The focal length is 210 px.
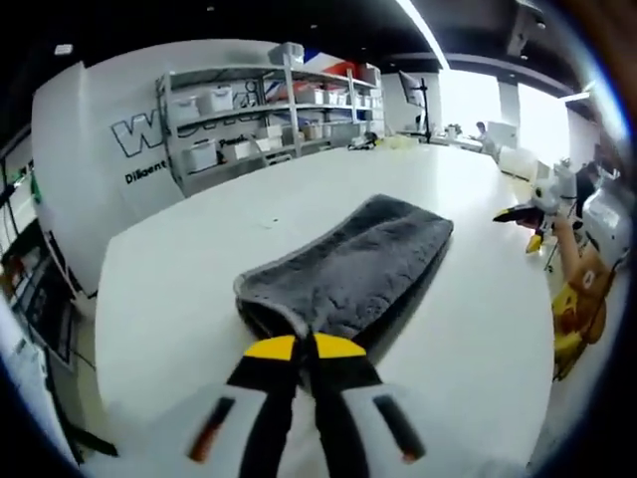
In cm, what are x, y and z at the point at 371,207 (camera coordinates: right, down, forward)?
(10.6, -5.7, 37.1)

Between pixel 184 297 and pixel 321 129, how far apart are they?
3363 mm

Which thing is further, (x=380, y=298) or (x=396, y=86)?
(x=396, y=86)

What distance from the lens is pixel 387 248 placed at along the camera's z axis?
0.923ft

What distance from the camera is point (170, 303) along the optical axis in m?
0.276

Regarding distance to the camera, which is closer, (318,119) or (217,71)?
(217,71)

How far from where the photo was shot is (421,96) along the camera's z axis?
66.33 inches

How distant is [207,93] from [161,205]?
4.708 feet

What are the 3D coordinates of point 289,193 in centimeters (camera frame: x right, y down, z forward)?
(-7.9, -14.3, 65.3)

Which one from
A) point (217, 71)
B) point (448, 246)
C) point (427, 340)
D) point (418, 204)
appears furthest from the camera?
point (217, 71)

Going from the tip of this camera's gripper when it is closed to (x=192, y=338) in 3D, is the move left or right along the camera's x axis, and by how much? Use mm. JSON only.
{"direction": "left", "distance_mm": 158}

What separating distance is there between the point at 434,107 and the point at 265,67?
15.555ft

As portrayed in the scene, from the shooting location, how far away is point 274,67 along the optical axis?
211.8 centimetres

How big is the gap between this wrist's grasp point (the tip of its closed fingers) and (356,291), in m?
0.105

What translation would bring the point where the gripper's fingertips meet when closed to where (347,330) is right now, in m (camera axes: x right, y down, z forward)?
(0.032, 0.029, 0.043)

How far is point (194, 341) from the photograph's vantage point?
21.6 cm

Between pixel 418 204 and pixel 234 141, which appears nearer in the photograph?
pixel 418 204

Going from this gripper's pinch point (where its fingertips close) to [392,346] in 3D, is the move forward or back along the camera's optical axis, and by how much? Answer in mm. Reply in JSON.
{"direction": "forward", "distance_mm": 69}

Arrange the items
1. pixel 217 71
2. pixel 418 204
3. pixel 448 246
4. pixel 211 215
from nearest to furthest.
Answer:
pixel 448 246 < pixel 418 204 < pixel 211 215 < pixel 217 71

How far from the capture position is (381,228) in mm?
319

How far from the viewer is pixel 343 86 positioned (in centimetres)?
361.8

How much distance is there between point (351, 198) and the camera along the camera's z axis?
0.563 metres

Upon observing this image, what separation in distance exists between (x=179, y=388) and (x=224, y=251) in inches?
11.18

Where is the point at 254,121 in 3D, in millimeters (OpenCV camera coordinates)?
(-854, -1670, 2575)

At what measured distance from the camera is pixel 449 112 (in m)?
3.953

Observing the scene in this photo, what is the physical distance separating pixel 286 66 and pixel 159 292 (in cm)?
315.0

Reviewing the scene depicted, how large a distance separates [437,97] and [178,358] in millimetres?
6629
